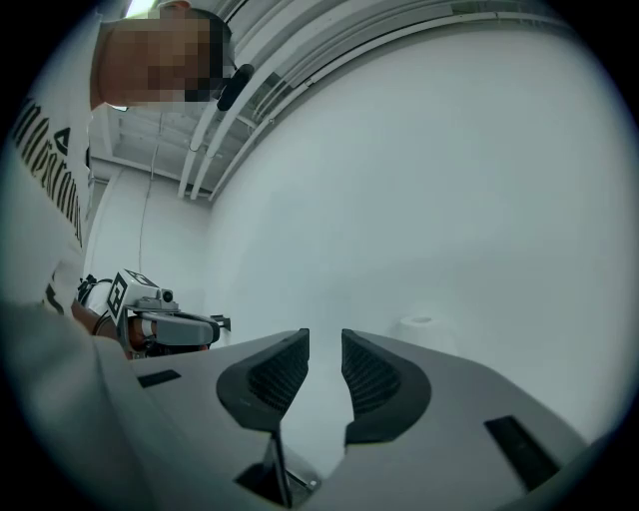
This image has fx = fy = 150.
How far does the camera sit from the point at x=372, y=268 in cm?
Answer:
37.0
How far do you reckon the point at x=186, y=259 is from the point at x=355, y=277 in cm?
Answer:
207.1
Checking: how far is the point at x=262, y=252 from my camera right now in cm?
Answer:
71.7
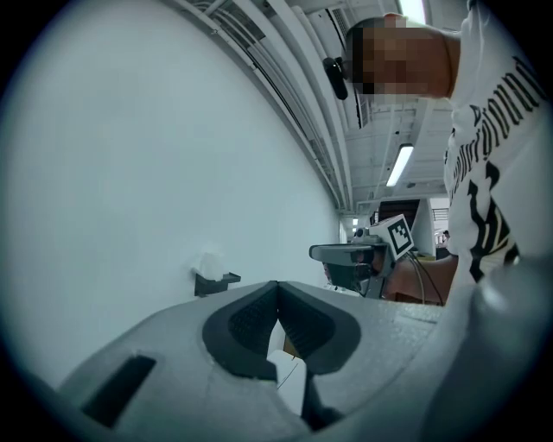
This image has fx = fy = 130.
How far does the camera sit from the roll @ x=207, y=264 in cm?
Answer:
48.6
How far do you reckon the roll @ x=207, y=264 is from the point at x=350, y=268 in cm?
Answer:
50.9
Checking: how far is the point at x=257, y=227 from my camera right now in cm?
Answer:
78.5
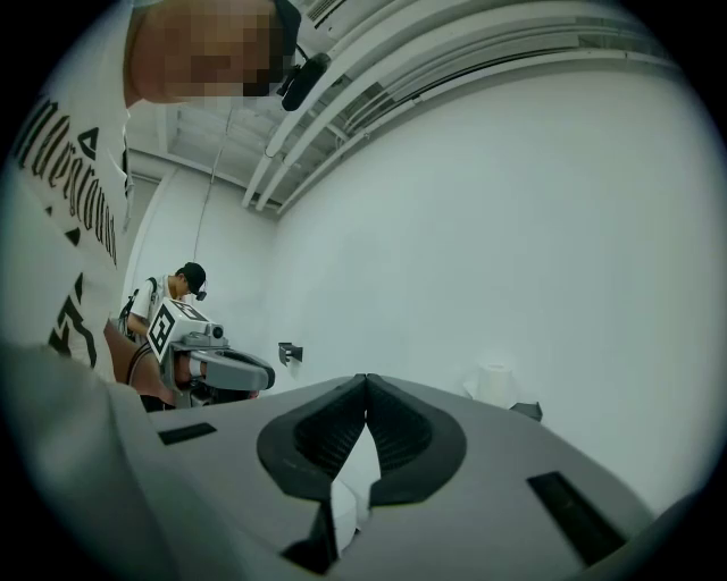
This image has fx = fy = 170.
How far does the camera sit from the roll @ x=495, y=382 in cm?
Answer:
34.9
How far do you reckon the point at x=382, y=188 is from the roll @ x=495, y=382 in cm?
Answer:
92.5
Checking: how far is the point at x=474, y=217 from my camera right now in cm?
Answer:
48.7
